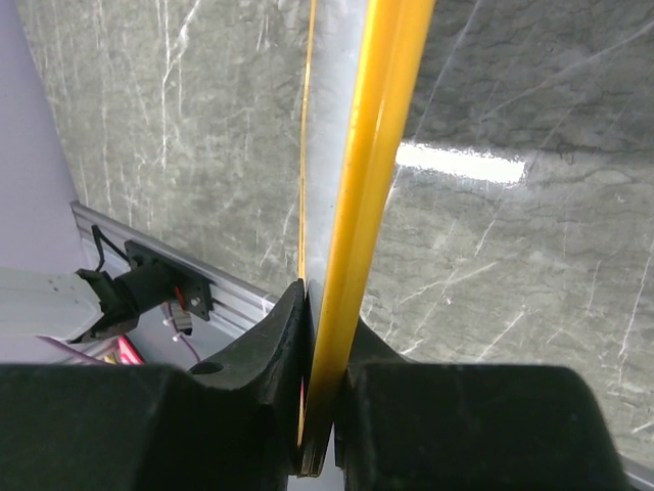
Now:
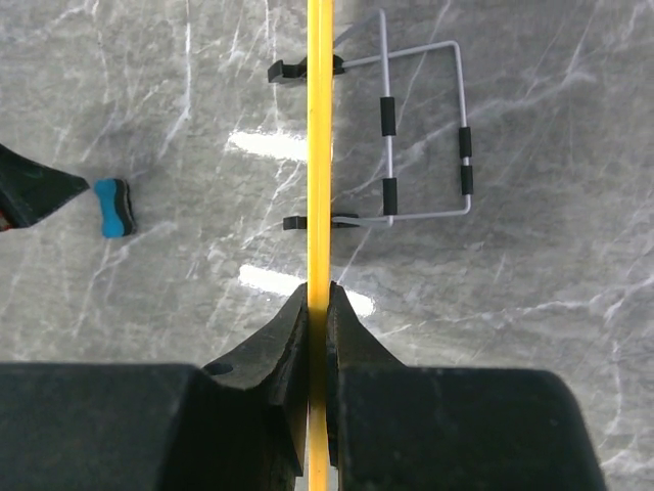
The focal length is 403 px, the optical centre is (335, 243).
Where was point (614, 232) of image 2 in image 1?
out of view
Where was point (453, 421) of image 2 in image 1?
on the gripper
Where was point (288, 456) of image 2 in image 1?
on the gripper
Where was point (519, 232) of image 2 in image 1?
out of view
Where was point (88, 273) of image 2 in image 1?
[157, 81]
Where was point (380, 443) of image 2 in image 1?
on the gripper
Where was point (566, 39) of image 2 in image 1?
out of view
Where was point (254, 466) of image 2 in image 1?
on the gripper
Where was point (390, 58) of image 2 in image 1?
out of view
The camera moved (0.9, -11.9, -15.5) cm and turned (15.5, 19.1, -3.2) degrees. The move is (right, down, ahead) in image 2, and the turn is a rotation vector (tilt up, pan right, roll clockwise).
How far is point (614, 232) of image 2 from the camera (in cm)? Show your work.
Match in image 1: out of view, so can't triangulate
Depth ≈ 32.9 cm
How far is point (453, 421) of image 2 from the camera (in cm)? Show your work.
Match in image 1: it moves with the camera, so can't triangulate
Depth ≈ 3.1 cm
